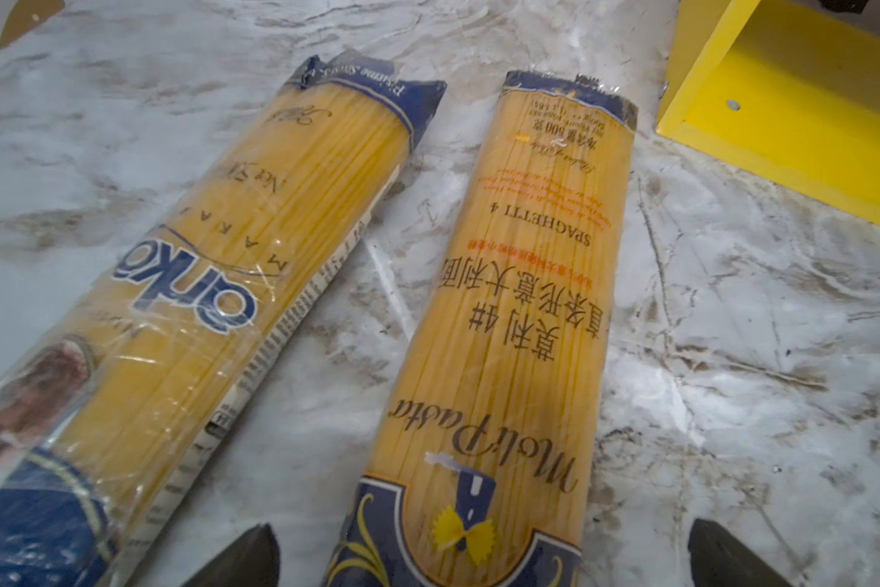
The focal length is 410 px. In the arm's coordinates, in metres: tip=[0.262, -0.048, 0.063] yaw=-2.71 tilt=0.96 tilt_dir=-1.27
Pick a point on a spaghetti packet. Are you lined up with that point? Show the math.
Spaghetti packet: pixel (447, 582)
Spot straight below the gripper: (466, 555)
Error right in the image ≈ -0.005 m
Error up in the image ≈ -0.006 m
Image right, in the arm's axes = (cos(yaw), sin(yaw)) = (cos(-2.71), sin(-2.71)) = (-0.908, -0.418)
Image up, in the arm's axes = (-sin(yaw), cos(yaw)) = (0.418, -0.908)
Move = error right × image right + error up × image up = -0.005 × (-0.908, -0.418) + (-0.006) × (0.418, -0.908) = (0.002, 0.008) m
New position = tip + move = (0.262, -0.048) + (0.002, 0.008) = (0.264, -0.040) m
Distance to move = √(0.002² + 0.008²) = 0.008 m
Lined up (within 0.02 m)? 0.008 < 0.02, so yes
